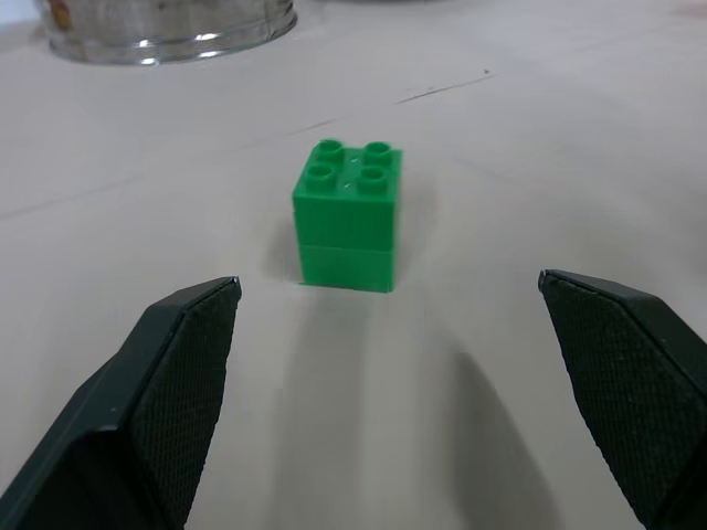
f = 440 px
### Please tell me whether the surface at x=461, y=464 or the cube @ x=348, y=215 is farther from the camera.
the cube @ x=348, y=215

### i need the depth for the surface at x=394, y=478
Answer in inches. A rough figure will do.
4 in

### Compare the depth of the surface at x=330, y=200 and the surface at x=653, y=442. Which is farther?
the surface at x=330, y=200

